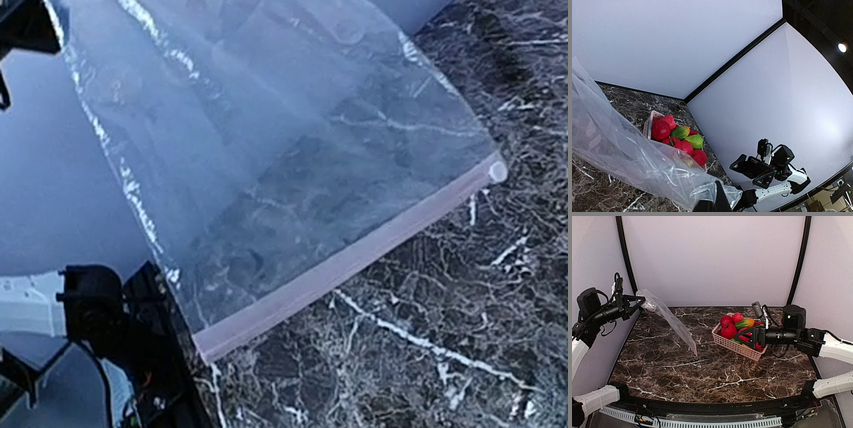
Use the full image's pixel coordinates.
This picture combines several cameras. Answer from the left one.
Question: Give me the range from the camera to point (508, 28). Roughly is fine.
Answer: Around 26 in.

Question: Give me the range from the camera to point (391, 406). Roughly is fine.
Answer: Around 16 in.

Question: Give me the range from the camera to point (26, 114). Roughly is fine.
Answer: Around 27 in.

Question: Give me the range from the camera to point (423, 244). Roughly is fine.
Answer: Around 20 in.

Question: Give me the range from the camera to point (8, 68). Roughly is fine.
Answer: Around 25 in.

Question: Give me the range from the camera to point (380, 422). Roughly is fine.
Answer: Around 16 in.

